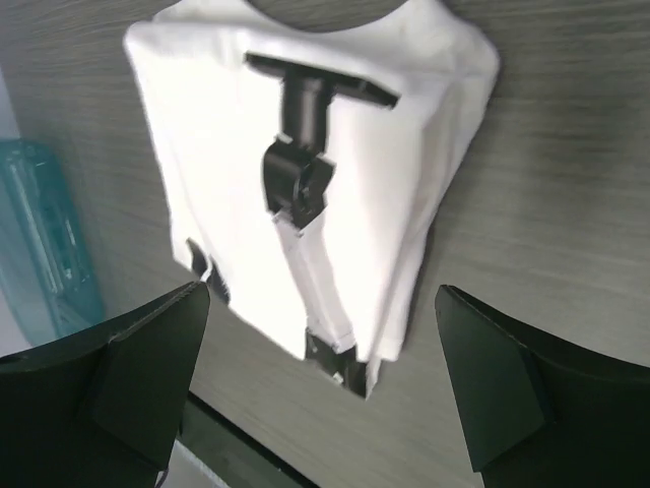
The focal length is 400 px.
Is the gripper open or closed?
Open

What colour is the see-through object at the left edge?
Teal blue

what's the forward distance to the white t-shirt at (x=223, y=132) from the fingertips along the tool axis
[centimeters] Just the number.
14.4

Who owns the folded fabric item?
I can't tell who owns it from the photo.

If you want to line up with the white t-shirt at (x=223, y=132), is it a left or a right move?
left

